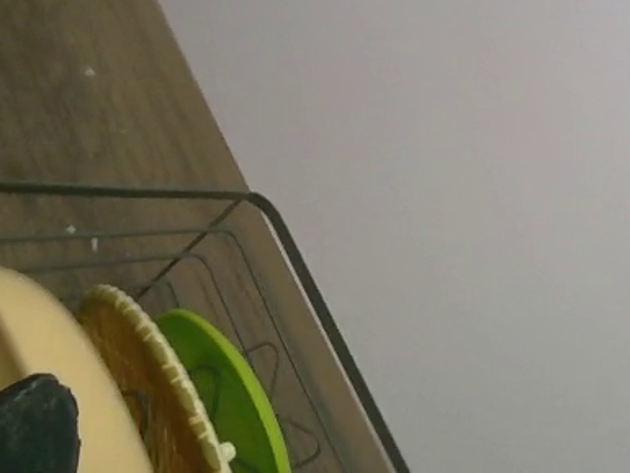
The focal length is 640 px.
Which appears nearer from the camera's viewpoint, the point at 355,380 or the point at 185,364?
the point at 185,364

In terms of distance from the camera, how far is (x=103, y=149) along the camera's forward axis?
1.769 ft

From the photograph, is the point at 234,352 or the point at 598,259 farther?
the point at 598,259

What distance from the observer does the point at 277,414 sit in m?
0.539

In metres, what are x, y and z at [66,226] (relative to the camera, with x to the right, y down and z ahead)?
(-0.174, -0.008, 0.463)

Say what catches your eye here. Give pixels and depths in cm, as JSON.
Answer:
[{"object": "tan plate", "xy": [97, 423], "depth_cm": 19.1}]

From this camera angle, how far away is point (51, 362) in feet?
0.648

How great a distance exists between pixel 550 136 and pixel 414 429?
0.992 ft

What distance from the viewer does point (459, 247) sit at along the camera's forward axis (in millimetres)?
587

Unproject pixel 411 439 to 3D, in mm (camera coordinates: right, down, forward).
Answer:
(93, 193, 621)

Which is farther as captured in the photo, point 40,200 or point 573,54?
point 573,54

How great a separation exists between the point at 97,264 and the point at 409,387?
31.5 centimetres

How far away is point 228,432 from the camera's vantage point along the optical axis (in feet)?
1.150

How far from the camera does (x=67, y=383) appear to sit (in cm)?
19.5

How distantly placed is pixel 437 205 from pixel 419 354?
0.469 ft

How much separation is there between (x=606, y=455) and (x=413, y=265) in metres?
0.231

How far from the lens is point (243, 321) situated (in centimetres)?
56.8

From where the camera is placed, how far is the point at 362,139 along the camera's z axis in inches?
24.81
